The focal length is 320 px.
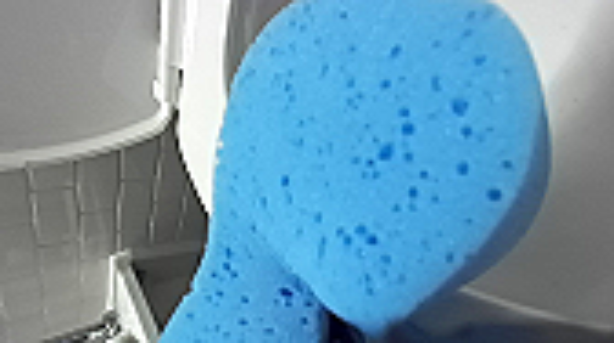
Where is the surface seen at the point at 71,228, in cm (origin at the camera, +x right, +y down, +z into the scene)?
(-50.5, 12.0, 70.6)

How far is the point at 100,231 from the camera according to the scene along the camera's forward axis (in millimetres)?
758

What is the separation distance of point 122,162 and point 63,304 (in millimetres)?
454

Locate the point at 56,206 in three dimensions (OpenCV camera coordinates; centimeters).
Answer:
(-50.1, 6.6, 65.8)

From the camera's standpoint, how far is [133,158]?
69.3 cm

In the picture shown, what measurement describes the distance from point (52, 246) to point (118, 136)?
0.55m

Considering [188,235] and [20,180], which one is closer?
[20,180]

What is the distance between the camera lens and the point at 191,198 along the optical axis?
85.9 centimetres

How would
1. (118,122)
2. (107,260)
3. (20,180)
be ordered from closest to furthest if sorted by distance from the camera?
(118,122), (20,180), (107,260)

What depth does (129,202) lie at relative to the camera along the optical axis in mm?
756

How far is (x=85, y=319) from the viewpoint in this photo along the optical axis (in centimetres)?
89.7

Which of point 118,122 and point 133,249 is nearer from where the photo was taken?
point 118,122

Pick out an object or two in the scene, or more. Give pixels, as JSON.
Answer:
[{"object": "sponge", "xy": [385, 173]}]

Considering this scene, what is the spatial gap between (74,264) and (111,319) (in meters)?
0.19

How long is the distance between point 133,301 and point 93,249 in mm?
164

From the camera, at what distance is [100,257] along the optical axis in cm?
80.1

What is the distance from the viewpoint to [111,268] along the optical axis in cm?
83.4

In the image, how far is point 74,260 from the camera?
0.76m
